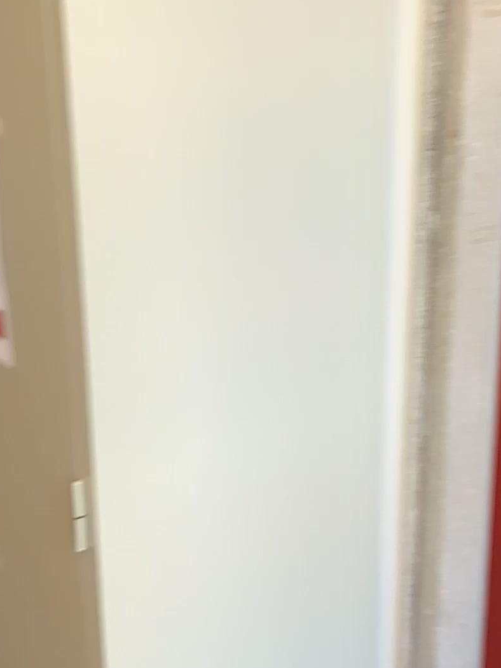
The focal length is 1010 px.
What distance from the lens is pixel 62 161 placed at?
1.10m

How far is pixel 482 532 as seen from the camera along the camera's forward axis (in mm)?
1528

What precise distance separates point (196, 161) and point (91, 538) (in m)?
0.47

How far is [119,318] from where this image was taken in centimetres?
117

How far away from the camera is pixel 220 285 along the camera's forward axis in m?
1.26

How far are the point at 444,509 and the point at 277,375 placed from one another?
0.36 meters

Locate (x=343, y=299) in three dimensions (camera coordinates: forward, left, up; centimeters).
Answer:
(142, -13, 5)

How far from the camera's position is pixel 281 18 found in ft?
3.89

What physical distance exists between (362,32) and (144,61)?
13.7 inches

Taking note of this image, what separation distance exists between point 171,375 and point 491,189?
0.51 meters

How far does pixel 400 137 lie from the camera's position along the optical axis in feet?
4.40

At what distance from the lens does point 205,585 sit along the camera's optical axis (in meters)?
1.39

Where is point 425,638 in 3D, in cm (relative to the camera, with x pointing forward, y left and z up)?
(160, -27, -47)

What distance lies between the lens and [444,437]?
58.4 inches

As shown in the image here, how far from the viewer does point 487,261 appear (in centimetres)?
140

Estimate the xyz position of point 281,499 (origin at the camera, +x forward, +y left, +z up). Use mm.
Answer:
(1447, -45, -232)
